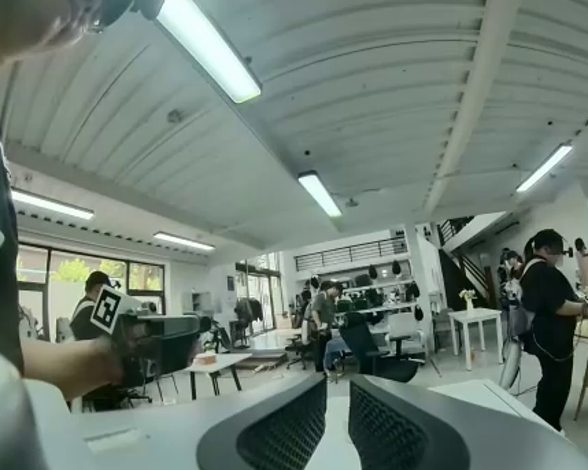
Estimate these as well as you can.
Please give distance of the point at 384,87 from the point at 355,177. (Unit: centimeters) 139.0 cm
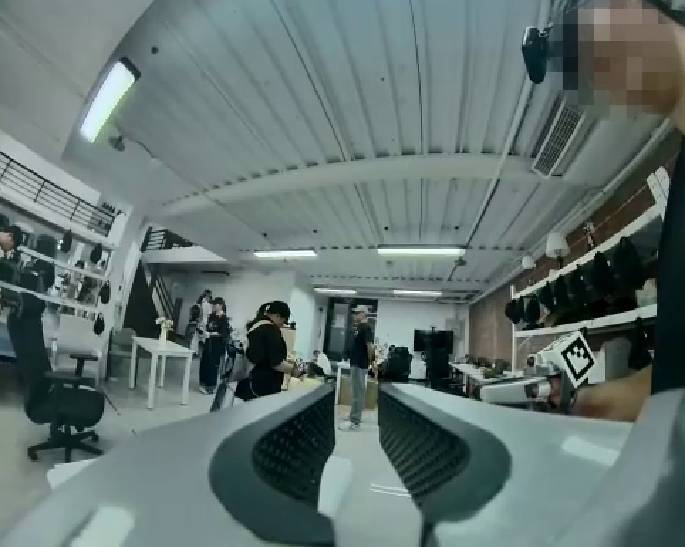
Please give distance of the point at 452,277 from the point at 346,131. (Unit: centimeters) 400.6 cm
